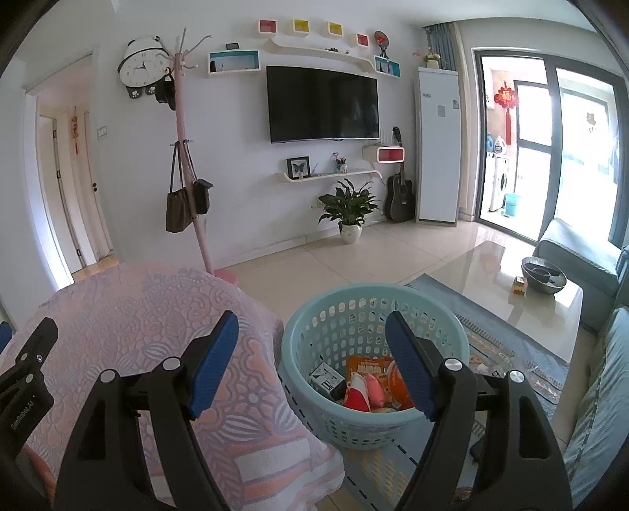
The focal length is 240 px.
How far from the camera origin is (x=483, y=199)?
2.381 metres

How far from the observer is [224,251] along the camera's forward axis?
1773mm

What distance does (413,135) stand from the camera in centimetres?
225.9

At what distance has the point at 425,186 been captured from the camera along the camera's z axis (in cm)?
222.2

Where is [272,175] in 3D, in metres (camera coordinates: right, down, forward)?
(-0.310, -0.608, 1.740)

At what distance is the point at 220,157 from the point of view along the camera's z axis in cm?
149.4

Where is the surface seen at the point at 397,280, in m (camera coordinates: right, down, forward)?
(0.558, 0.163, 1.538)

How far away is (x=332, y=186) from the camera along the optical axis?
2030 mm

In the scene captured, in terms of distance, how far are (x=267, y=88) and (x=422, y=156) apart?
1589mm

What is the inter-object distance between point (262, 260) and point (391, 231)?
1.232 metres

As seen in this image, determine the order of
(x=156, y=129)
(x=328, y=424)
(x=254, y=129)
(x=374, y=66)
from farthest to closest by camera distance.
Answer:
(x=374, y=66)
(x=254, y=129)
(x=156, y=129)
(x=328, y=424)

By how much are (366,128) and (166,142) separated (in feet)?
5.363

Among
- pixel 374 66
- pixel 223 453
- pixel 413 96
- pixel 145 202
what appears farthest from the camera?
pixel 413 96

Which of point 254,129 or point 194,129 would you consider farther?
point 254,129

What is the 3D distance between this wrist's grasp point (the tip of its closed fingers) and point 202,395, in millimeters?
75

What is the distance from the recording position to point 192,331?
0.223m

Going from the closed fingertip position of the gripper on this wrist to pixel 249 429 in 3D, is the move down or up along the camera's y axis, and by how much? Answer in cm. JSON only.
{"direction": "down", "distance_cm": 8.6}

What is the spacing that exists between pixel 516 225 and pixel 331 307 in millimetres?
3092

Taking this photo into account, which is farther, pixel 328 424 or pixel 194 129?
pixel 194 129

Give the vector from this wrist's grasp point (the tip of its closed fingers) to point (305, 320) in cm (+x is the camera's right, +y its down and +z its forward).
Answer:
(-1.4, 6.5, 24.1)

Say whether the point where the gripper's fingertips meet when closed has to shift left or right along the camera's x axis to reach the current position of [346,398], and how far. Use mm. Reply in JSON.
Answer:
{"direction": "right", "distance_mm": 49}

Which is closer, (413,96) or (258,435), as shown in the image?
(258,435)

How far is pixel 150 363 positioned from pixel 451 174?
2621 mm

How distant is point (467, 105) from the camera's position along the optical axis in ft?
5.887

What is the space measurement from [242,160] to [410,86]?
1.979 metres

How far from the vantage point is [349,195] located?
1.902 meters

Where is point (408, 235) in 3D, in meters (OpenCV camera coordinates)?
(0.881, -0.190, 2.132)
